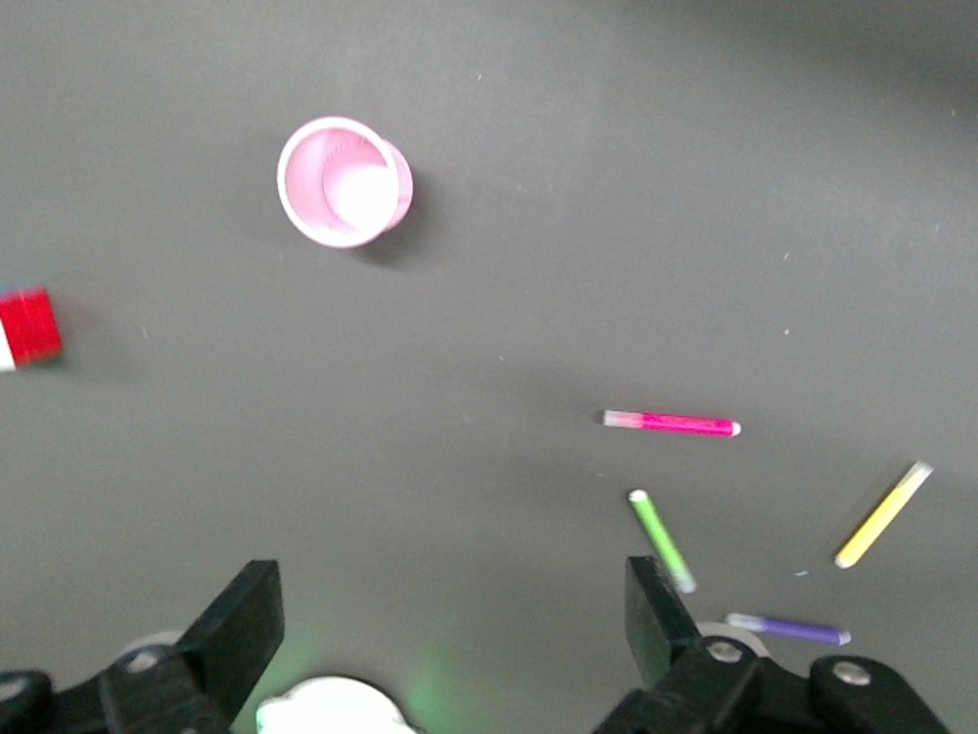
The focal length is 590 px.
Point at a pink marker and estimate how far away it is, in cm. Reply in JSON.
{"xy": [647, 421], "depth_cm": 58.6}
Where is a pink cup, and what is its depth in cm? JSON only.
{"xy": [344, 179], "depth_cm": 52.4}
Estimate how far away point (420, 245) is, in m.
0.54
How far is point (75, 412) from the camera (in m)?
0.60
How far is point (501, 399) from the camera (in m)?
0.58
